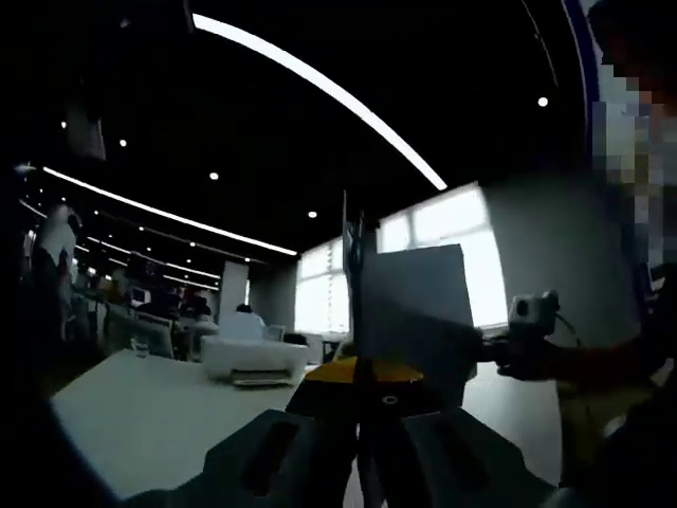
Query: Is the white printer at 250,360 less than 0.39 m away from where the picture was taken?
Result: no
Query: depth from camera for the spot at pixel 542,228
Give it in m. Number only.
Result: 1.74
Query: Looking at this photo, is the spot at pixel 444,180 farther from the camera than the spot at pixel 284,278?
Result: no
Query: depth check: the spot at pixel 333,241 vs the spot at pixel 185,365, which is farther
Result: spot at pixel 333,241
